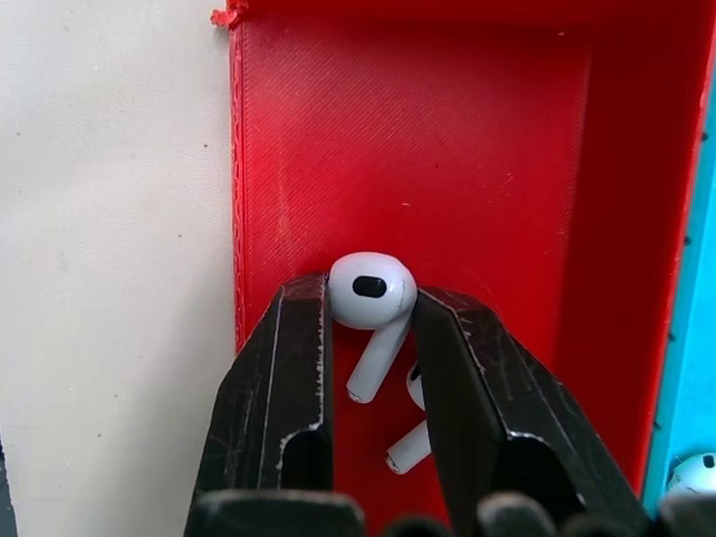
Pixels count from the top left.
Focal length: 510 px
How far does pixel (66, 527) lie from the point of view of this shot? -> About 11.3 centimetres.
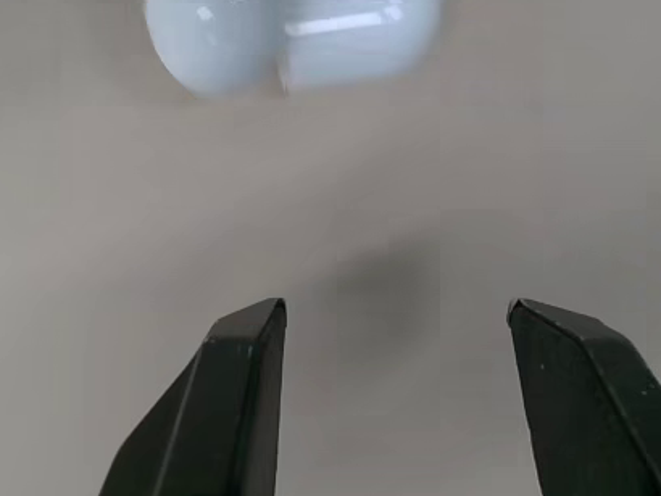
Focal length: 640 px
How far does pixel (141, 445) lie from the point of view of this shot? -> About 6.7 centimetres.
